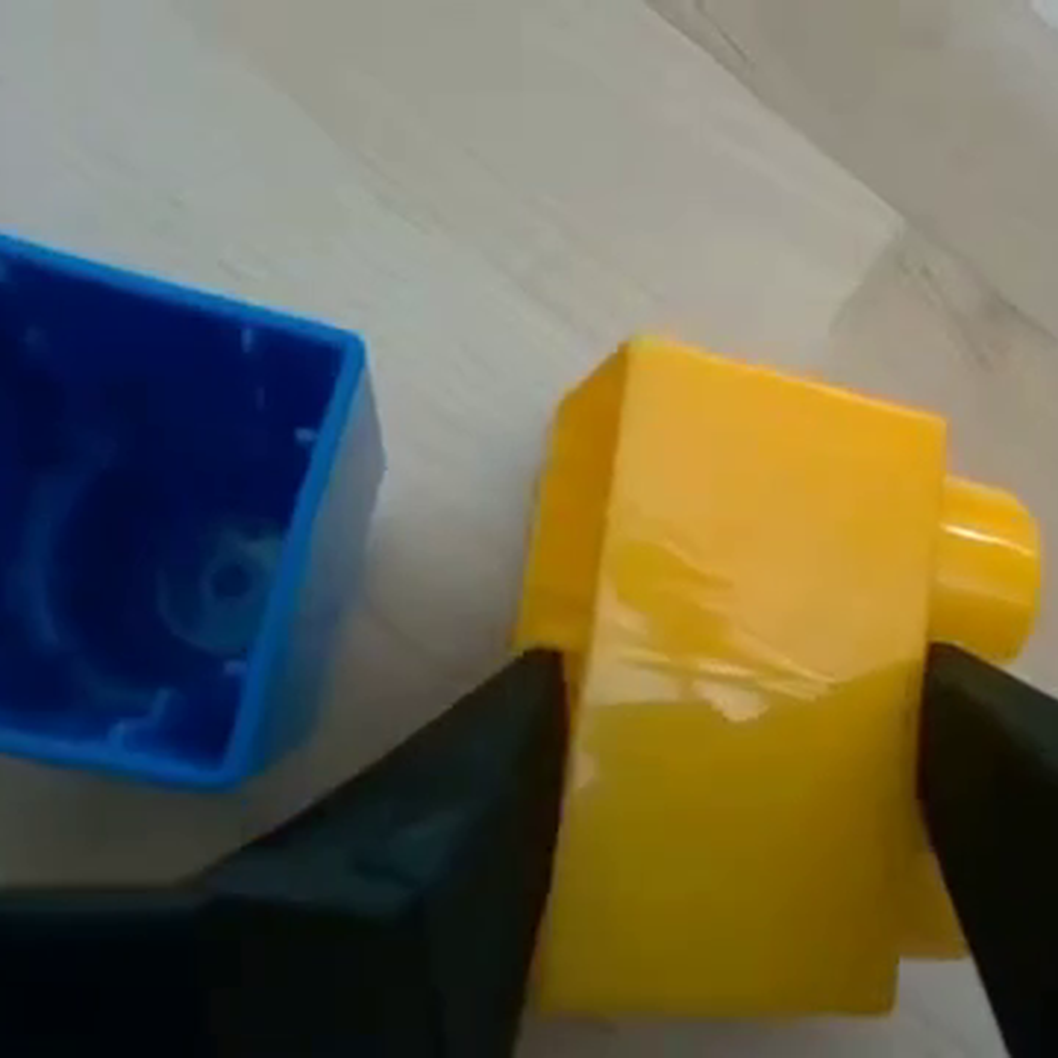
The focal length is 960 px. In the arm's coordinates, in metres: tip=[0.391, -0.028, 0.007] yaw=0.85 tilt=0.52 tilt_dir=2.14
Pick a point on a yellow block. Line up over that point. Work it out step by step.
Yellow block: at (739, 721)
Spot straight below the gripper: (753, 692)
Gap right in the picture: about -0.004 m
Gap up in the picture: about -0.003 m
Picture right, in the arm's axes = (cos(yaw), sin(yaw)) = (cos(0.85), sin(0.85)) = (0.660, 0.751)
Picture up, in the arm's axes = (-sin(yaw), cos(yaw)) = (-0.751, 0.660)
Move = gap right * picture right + gap up * picture up = -0.004 * (0.660, 0.751) + (-0.003) * (-0.751, 0.660) = (0.000, -0.005) m
New position = tip + move = (0.391, -0.028) + (0.000, -0.005) = (0.391, -0.033) m
Distance to move = sqrt(0.000^2 + (-0.005)^2) = 0.005 m
Already lined up (within 0.02 m)? 0.005 < 0.02, so yes
